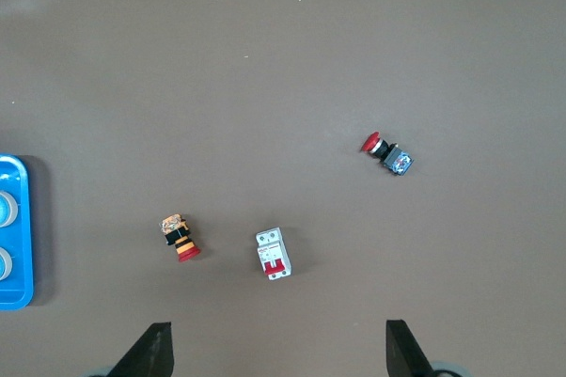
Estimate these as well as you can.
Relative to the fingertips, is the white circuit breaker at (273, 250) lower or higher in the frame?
higher
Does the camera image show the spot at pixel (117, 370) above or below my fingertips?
below
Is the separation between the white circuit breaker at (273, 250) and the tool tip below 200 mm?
nope
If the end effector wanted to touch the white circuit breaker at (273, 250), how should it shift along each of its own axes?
left 32 mm, down 72 mm and forward 394 mm
